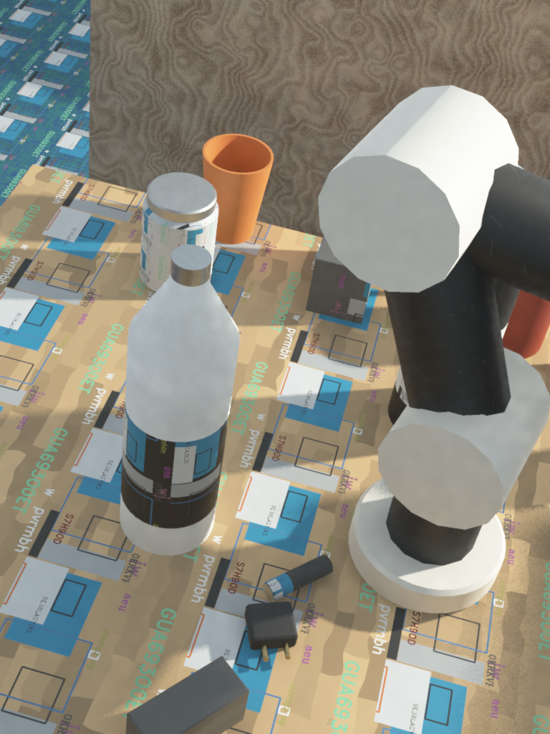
The jar at 175,222 sits 46.2 inches from the camera.
As for the cup at 235,186 and pixel 48,47, the farther away is pixel 48,47.
Measured from the camera, pixel 311,229 sits behind the bottle at 177,408 by 31.0 inches.
When pixel 141,203 and the plug at 271,627 are compared by distance to the camera, the closer is the plug at 271,627.
Between pixel 497,241 and pixel 52,247, the greater distance from the camera belongs to pixel 52,247.
